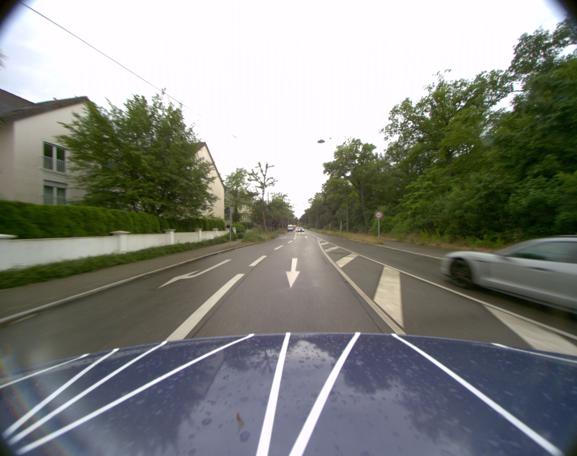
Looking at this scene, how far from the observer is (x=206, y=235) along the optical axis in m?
18.8

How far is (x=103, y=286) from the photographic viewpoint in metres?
5.92

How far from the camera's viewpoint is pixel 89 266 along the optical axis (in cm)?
728

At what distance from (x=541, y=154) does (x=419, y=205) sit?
9310mm

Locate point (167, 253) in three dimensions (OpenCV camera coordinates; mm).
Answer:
(-6921, 1449, 11721)

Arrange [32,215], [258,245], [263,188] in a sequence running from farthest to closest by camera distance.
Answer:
[263,188] → [258,245] → [32,215]

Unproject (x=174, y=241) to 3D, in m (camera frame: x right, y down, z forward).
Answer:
(-7.61, 0.92, 13.73)

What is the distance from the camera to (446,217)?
17310 mm

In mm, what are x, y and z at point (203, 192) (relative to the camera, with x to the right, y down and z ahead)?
(-7001, -2861, 16917)

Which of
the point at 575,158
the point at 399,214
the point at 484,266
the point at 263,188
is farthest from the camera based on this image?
the point at 263,188

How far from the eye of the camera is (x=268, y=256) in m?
11.7

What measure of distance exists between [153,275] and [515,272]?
9920 millimetres

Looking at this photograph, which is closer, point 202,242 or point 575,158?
point 575,158

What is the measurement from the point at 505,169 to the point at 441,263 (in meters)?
9.08

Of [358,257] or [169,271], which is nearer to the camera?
[169,271]

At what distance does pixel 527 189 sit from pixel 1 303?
19911mm

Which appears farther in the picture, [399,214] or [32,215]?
[399,214]

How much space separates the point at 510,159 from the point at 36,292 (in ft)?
76.0

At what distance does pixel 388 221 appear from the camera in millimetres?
29074

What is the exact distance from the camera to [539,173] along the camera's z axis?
1057cm

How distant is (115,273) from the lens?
7587 millimetres

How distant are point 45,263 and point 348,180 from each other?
40194mm

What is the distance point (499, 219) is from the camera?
585 inches
